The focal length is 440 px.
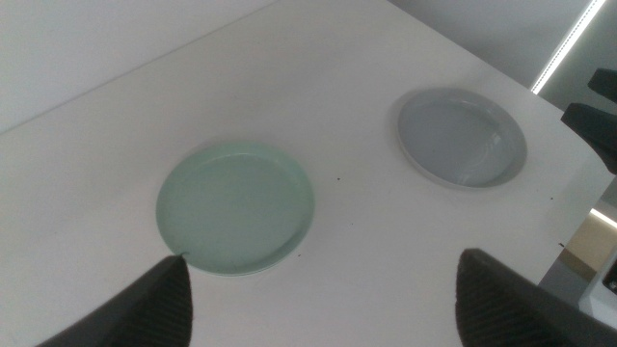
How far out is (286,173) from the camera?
22.76 inches

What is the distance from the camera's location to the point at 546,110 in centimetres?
68.7

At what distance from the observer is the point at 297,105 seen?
0.656 metres

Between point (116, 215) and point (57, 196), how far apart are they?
0.262ft

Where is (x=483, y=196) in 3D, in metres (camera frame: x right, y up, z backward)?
(0.227, -0.027, -0.583)

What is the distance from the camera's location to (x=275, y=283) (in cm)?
49.2

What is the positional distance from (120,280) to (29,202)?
0.162 m

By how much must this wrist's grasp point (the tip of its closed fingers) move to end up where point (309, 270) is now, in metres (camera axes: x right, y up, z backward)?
(-0.008, -0.081, -0.386)

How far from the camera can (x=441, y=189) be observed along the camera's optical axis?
584mm

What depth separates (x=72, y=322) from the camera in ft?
1.480

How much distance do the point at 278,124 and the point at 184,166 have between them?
147 mm

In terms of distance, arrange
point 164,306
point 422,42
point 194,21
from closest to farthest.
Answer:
point 164,306 < point 194,21 < point 422,42

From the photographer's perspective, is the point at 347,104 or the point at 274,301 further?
the point at 347,104

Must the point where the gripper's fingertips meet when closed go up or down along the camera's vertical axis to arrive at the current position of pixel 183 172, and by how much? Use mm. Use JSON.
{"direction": "up", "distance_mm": 33}

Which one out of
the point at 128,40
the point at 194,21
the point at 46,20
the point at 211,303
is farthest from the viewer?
the point at 194,21

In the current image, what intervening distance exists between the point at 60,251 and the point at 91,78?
0.855ft

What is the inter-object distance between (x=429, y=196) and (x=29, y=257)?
1.583 feet

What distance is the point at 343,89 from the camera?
2.237ft

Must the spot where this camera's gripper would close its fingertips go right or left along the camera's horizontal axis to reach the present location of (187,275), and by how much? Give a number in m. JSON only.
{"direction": "left", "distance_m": 0.037}

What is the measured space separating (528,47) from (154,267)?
0.890 metres

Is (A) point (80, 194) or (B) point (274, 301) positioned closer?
(B) point (274, 301)

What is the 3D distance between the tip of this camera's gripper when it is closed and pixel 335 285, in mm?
391

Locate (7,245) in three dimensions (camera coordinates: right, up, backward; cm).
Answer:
(-34.7, -7.9, -49.5)

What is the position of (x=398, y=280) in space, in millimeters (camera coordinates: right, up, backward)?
(99, -121, -506)

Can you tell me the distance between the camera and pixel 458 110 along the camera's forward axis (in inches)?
26.42

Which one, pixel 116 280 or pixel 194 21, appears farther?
pixel 194 21

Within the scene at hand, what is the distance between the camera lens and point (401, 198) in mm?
571
